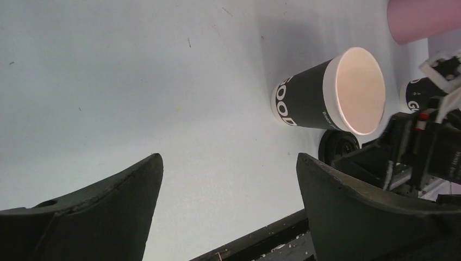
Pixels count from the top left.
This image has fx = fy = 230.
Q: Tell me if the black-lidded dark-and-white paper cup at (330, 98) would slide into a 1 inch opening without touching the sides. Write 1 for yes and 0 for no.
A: 0
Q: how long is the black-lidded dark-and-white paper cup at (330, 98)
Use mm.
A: 110 millimeters or so.
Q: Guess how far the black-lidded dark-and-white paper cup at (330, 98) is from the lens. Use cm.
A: 21.9 centimeters, roughly.
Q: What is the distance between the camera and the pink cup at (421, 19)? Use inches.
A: 17.0 inches.
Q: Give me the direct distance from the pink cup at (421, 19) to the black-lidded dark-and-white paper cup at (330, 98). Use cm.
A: That's roughly 38.3 centimeters.
